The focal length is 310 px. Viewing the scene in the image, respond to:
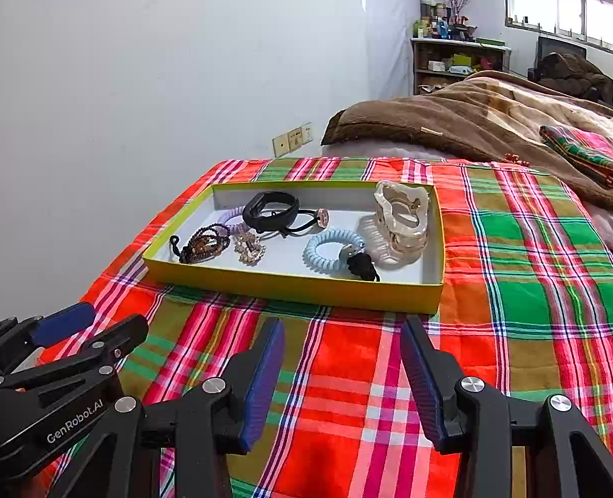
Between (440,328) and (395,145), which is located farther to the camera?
(395,145)

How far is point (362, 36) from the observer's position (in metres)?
1.431

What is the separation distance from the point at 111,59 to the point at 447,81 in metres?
2.221

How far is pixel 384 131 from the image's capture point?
20.59 inches

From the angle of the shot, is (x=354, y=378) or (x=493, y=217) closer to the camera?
(x=354, y=378)

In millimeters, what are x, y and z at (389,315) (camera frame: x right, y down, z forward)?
(63, 51, 226)

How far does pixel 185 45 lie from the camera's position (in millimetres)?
792

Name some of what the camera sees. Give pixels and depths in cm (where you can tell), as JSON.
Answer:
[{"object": "pale bead bracelet", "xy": [248, 246]}, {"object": "brown blanket", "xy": [493, 117], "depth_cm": 59.6}, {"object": "blue coil tie", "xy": [333, 249]}, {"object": "dark bead bracelet", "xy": [205, 245]}, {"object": "black watch band", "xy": [271, 208]}, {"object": "shallow yellow tray", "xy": [291, 288], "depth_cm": 24.0}]

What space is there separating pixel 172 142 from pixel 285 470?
3.255 feet

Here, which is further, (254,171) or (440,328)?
(254,171)

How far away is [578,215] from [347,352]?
33.3 centimetres

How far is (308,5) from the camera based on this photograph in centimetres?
107.8

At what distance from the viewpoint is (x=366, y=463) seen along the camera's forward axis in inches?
5.65

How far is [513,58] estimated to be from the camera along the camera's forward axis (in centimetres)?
168.5

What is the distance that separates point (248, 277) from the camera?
24.5 cm

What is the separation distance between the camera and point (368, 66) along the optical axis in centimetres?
156.3

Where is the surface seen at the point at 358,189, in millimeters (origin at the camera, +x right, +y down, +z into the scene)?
(57, -67, 336)

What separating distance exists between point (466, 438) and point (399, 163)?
1.346 ft
